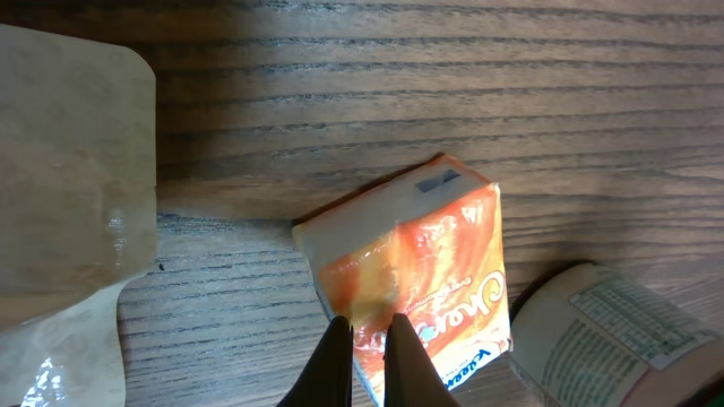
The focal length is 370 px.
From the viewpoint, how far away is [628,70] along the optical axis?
124 millimetres

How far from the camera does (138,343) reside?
104 mm

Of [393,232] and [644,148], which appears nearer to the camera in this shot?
[393,232]

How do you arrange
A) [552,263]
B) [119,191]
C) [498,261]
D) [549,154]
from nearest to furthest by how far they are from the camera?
[119,191] → [498,261] → [549,154] → [552,263]

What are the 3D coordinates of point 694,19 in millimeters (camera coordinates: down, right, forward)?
(-63, 113, 124)

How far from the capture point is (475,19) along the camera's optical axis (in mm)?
97

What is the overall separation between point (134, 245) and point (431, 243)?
0.068m

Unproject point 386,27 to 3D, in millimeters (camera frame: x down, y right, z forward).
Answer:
(-44, 6, 90)

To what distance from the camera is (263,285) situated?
4.35 inches

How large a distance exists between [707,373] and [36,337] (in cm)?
17.9

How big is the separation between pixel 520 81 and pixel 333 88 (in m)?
0.059

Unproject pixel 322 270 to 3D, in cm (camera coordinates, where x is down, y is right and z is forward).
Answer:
(1.6, -0.9, 8.8)

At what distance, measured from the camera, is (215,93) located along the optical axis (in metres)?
0.083

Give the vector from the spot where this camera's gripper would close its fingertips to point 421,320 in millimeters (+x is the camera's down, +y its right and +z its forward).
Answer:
(-3, 17, 3)

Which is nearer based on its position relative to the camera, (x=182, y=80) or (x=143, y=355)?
(x=182, y=80)

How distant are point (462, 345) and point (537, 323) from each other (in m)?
0.059

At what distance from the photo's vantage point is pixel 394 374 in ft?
0.218

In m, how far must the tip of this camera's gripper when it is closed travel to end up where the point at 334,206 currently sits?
0.036

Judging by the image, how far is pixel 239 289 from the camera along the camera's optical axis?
0.109 meters

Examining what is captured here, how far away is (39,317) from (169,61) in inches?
2.23

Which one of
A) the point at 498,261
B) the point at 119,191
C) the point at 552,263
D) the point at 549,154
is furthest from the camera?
the point at 552,263

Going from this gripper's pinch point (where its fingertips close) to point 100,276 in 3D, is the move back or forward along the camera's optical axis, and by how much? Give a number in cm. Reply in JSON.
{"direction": "back", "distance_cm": 2.1}

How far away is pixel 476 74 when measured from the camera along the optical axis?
104 mm

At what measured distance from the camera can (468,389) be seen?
0.181 metres

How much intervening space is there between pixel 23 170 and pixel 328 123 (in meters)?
0.062

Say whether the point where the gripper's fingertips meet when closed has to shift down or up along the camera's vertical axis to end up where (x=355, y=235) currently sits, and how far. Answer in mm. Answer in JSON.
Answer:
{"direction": "up", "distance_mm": 26}

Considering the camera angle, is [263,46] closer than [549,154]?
Yes
